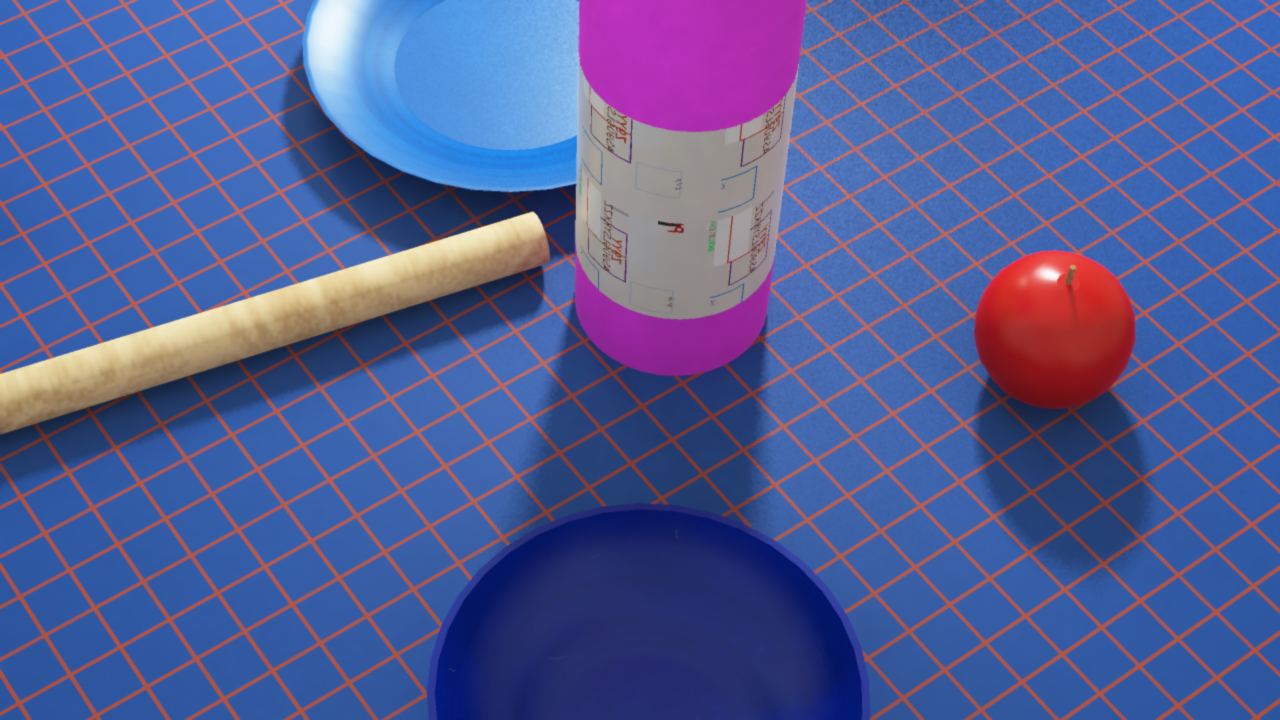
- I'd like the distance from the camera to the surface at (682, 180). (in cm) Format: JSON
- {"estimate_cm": 85.3}
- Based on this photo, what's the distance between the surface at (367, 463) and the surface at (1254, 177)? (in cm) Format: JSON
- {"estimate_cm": 45.0}
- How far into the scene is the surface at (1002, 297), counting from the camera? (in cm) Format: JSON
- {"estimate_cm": 91.8}
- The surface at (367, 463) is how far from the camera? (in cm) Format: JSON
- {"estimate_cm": 92.0}
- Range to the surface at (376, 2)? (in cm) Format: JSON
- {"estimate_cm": 107.7}
